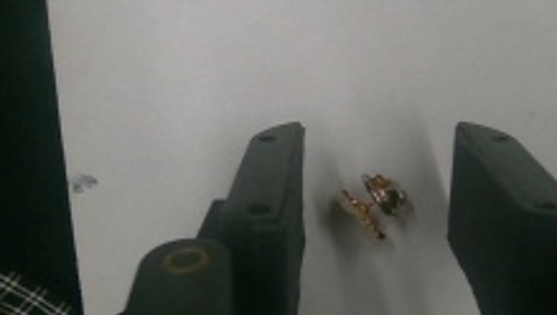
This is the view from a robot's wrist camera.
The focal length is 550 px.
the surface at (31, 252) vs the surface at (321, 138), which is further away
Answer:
the surface at (31, 252)
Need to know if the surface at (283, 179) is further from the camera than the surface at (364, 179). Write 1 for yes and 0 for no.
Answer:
0
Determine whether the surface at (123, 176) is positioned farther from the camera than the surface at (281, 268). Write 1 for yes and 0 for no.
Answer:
1
